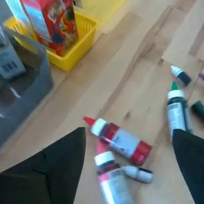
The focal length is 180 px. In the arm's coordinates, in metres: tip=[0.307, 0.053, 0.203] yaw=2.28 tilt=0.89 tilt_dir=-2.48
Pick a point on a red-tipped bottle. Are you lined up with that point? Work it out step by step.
Red-tipped bottle: at (120, 139)
Going straight down, the gripper lands at: (114, 179)
Gap right in the picture ~ 0.009 m
Gap up in the picture ~ 0.058 m
Picture right, in the arm's axes = (cos(yaw), sin(yaw)) = (cos(2.28), sin(2.28)) = (-0.651, 0.759)
Picture up, in the arm's axes = (-sin(yaw), cos(yaw)) = (-0.759, -0.651)
Move = gap right * picture right + gap up * picture up = 0.009 * (-0.651, 0.759) + 0.058 * (-0.759, -0.651) = (-0.050, -0.031) m
New position = tip + move = (0.307, 0.053) + (-0.050, -0.031) = (0.257, 0.022) m
Distance to move = sqrt((-0.050)**2 + (-0.031)**2) = 0.059 m
Lined up (within 0.02 m)? 0.059 >= 0.02, so no
